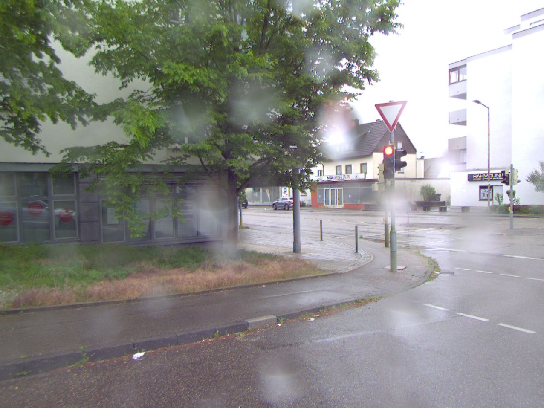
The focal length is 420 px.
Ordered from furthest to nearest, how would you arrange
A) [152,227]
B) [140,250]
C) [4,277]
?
[152,227]
[140,250]
[4,277]

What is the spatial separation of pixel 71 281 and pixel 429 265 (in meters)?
8.41

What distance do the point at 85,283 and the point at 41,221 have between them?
18.5ft

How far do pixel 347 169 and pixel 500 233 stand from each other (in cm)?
3521

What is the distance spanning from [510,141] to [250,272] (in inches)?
1418

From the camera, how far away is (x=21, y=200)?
10.7 metres

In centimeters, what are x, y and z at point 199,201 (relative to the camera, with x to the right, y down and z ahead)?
(-228, -9, 1332)

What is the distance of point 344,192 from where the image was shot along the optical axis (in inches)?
2049

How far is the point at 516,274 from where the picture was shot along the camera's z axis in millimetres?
10185

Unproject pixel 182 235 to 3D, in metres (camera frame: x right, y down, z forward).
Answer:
(-2.73, 0.93, 12.82)

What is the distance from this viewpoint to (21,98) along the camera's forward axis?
20.1 ft

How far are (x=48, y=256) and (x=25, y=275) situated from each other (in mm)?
2204

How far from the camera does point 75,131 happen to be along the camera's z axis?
1108 centimetres

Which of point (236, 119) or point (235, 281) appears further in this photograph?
point (236, 119)

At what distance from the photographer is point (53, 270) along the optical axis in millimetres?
6673

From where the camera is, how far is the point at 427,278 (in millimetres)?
10350

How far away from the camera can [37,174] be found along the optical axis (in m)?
10.9

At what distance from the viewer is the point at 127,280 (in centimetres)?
677

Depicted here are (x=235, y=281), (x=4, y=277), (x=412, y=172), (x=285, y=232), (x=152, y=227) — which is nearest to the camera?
(x=4, y=277)

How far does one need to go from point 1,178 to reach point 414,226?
21050 mm

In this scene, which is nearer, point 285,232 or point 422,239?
point 422,239

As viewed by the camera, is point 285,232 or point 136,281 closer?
point 136,281

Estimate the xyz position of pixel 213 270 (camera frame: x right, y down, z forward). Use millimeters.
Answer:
(-1087, 1194, 7877)
